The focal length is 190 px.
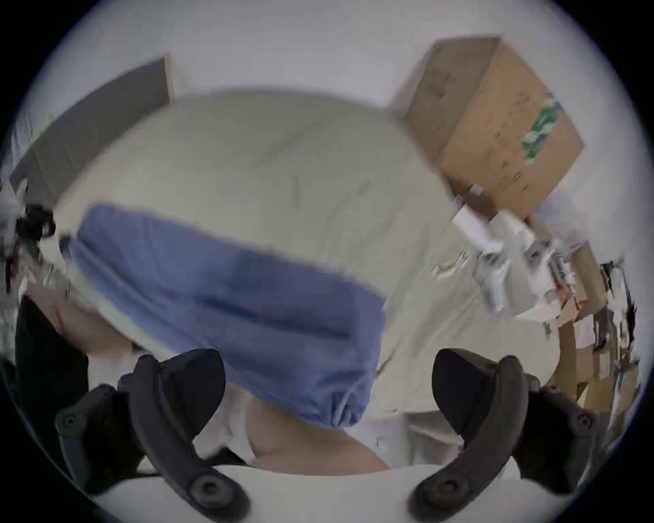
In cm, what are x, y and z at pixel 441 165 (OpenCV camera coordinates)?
(36.3, -30.5, 49.3)

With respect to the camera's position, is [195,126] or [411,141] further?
[411,141]

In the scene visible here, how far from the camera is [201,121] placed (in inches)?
17.49

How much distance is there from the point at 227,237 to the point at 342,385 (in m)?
0.245

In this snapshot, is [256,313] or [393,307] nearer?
[256,313]

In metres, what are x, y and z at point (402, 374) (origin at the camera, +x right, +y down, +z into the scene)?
(0.094, 0.140, 0.204)

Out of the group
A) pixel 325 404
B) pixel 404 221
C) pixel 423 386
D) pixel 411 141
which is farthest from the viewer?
pixel 411 141

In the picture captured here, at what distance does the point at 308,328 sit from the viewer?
0.711 ft

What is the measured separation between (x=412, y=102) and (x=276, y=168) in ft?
3.118

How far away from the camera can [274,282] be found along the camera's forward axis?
0.236 m

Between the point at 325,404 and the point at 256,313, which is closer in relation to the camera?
the point at 325,404

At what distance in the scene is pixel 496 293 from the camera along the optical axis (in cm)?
27.9

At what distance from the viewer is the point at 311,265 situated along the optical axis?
257mm

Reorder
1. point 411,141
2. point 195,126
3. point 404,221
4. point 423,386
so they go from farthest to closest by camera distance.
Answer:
point 411,141, point 195,126, point 404,221, point 423,386

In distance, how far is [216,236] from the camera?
9.87 inches

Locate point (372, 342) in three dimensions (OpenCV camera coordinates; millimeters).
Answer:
(56, 98, 218)

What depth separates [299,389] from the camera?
0.177m

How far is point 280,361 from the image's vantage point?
7.42 inches

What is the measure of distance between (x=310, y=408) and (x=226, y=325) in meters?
0.133

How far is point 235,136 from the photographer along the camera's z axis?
15.63 inches

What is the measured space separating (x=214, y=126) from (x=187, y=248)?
0.449 meters

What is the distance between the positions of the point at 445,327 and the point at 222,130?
685 millimetres

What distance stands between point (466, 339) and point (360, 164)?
412mm
